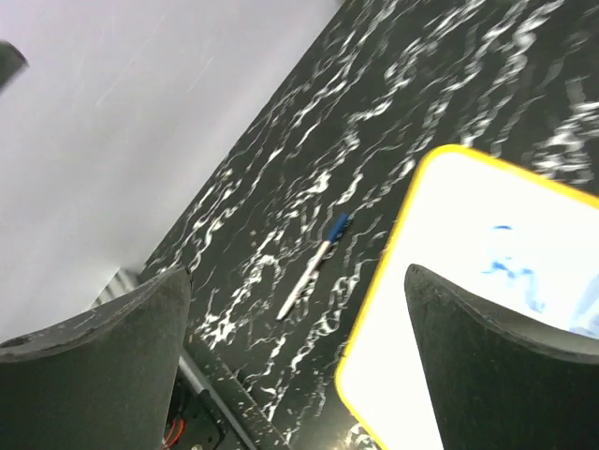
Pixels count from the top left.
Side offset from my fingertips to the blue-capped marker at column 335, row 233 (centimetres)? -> 4.6 to the right
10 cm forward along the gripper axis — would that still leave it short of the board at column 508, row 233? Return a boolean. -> false
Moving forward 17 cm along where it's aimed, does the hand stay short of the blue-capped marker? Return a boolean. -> true
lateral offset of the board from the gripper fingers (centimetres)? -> 14.1 to the right
